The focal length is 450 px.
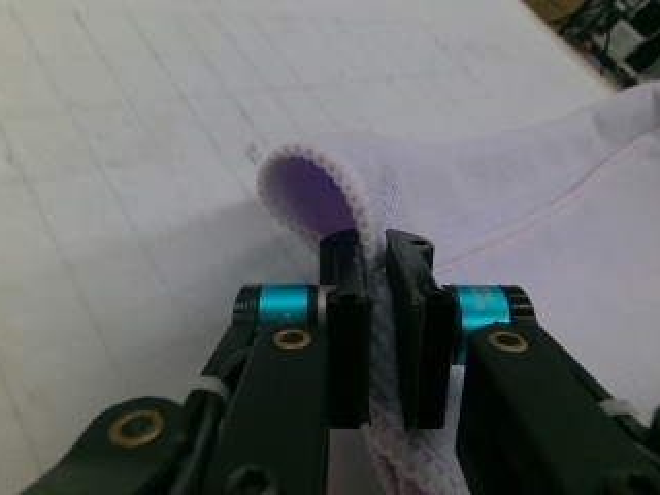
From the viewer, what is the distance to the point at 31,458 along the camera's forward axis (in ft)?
0.290

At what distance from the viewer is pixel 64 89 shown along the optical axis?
142 mm

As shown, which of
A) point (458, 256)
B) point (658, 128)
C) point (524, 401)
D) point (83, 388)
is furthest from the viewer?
point (658, 128)

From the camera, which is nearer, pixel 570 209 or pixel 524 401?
pixel 524 401

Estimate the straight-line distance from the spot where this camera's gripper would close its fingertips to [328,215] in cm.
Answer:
2.4

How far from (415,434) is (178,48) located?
16.6 centimetres

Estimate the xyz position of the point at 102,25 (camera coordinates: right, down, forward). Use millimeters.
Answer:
(-85, -83, 166)

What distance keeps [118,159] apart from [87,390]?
2.78 inches

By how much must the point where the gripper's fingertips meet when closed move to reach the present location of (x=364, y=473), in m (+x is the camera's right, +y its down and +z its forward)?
(0.000, 0.051, 0.002)

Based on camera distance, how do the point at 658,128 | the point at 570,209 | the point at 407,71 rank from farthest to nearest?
the point at 658,128 → the point at 407,71 → the point at 570,209

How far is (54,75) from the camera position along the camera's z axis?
0.144m

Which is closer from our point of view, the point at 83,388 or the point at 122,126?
the point at 83,388

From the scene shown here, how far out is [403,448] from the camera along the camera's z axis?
0.282 ft

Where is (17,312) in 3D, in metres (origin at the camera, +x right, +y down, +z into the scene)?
(-0.072, 0.015, 0.102)

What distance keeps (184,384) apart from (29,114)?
0.094m

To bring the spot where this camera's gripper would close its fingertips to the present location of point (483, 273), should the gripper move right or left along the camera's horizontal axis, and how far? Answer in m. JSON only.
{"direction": "right", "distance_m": 0.051}

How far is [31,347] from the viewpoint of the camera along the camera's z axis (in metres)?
0.099

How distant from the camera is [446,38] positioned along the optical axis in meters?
0.305

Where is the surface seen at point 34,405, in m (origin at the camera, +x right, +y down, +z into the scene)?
(-0.062, 0.033, 0.093)

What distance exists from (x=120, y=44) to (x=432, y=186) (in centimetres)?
13.1

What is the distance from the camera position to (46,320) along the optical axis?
0.339 feet

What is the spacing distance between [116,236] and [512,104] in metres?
0.260

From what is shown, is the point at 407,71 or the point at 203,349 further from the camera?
the point at 407,71

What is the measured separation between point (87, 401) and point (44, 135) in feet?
0.263

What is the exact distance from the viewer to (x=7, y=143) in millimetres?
124

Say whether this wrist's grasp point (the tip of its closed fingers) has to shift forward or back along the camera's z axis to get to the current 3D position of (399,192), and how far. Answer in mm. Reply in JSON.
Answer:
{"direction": "forward", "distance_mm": 52}

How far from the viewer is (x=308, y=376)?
0.061 metres
